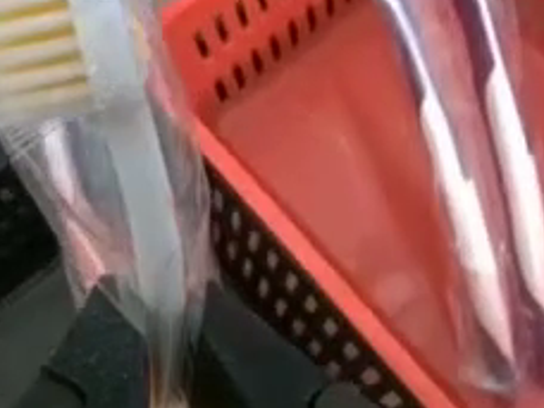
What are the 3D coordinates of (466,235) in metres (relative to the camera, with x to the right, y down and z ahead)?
(0.042, 0.007, 0.190)

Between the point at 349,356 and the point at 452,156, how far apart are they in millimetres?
52

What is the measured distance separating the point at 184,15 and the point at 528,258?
95 mm

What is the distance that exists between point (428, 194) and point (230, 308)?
147mm

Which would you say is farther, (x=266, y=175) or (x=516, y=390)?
(x=266, y=175)

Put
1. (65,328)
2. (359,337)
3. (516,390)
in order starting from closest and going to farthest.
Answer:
(359,337) < (516,390) < (65,328)

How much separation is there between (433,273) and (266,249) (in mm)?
64

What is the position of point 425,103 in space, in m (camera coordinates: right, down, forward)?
(0.034, -0.024, 0.192)

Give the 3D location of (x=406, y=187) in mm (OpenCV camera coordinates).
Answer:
(37, -5, 235)

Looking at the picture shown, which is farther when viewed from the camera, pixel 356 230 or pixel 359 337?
pixel 356 230

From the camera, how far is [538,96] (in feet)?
0.787

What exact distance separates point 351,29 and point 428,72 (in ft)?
0.195

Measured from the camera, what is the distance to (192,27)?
0.193 m

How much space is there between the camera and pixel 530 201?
18.6cm

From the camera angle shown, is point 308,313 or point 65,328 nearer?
point 308,313

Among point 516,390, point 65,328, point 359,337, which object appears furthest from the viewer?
point 65,328

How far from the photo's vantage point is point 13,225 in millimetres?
203

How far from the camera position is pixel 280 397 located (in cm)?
7.3

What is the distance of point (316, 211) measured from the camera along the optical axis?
0.232 metres

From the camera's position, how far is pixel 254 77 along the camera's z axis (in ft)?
0.749

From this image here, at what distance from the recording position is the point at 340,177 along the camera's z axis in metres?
0.235

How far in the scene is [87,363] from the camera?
3.02 inches
